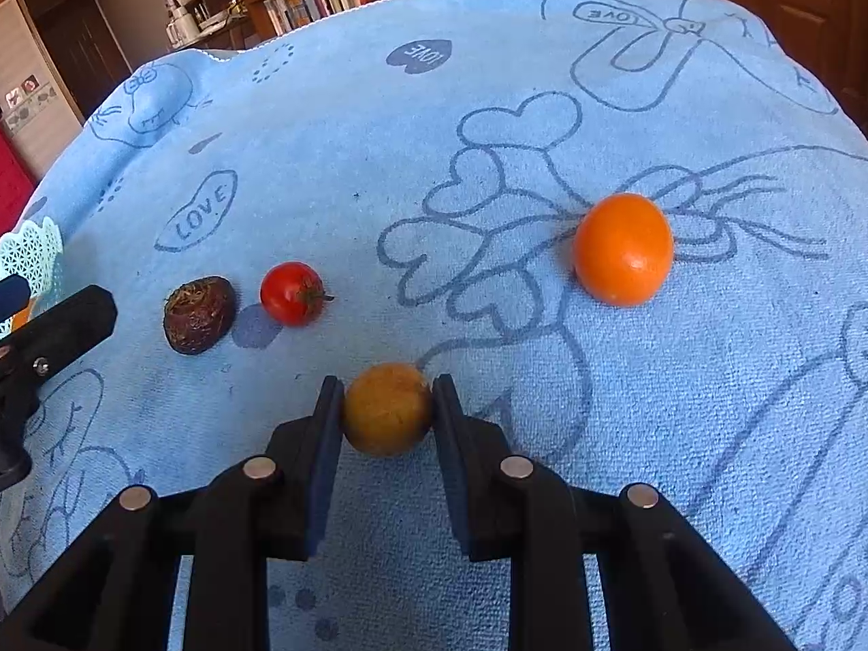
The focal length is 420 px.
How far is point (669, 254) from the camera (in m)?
0.119
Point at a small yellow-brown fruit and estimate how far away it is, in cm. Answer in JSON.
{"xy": [387, 415], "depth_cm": 10.6}
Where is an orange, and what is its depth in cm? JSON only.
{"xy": [623, 249], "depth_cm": 12.1}
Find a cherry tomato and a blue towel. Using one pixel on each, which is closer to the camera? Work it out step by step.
Cherry tomato: at (291, 293), depth ≈ 16.5 cm
Blue towel: at (528, 71), depth ≈ 26.1 cm
Comparison: 16.5 < 26.1
Closer to the camera: cherry tomato
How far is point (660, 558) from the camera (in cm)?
4.6
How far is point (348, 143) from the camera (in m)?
0.263
